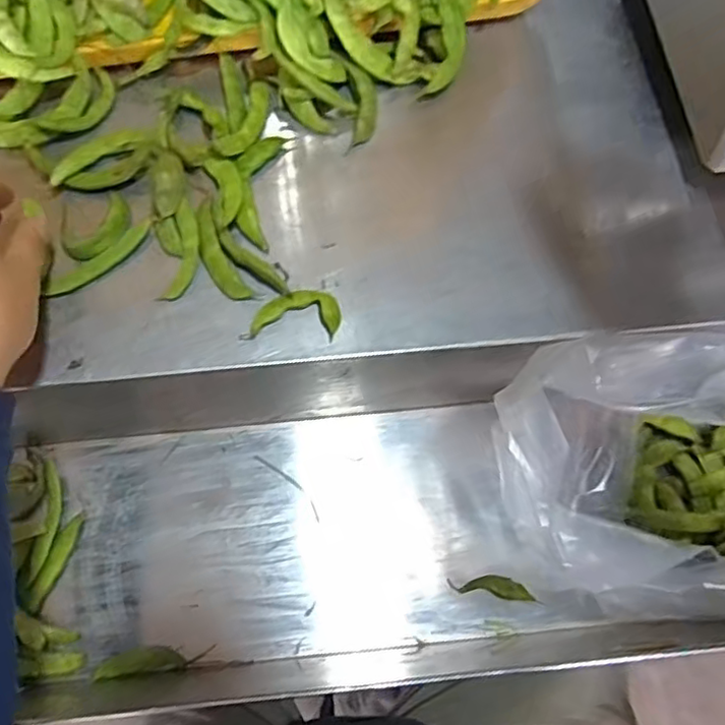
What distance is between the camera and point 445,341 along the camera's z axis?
46.5cm

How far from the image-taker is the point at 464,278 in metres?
0.487

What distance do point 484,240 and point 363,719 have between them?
390mm

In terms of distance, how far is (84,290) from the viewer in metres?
0.437

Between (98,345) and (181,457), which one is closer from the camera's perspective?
(98,345)

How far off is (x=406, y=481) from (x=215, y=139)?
1.055 ft

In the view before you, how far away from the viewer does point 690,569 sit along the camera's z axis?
0.470 metres

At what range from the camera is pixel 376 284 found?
0.472 m

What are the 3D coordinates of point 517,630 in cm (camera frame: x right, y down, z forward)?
(12.4, 22.2, 54.7)

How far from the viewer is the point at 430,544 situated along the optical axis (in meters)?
0.567

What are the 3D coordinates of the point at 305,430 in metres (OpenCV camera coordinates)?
(-0.053, 0.062, 0.577)

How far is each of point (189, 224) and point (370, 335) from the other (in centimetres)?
15.0

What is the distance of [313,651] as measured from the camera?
518 mm

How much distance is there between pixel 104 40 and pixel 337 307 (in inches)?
10.55

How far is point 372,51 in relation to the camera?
0.509 m

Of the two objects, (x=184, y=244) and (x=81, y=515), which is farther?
(x=81, y=515)

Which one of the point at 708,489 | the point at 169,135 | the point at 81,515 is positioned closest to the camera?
the point at 169,135

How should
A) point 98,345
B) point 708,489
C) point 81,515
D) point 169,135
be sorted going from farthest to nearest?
point 708,489
point 81,515
point 169,135
point 98,345

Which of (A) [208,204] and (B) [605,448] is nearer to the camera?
(A) [208,204]

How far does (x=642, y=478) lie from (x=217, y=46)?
19.41 inches

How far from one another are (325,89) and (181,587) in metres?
0.408

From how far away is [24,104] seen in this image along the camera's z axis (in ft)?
1.533

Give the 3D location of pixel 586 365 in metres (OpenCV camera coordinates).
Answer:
(0.145, 0.004, 0.463)
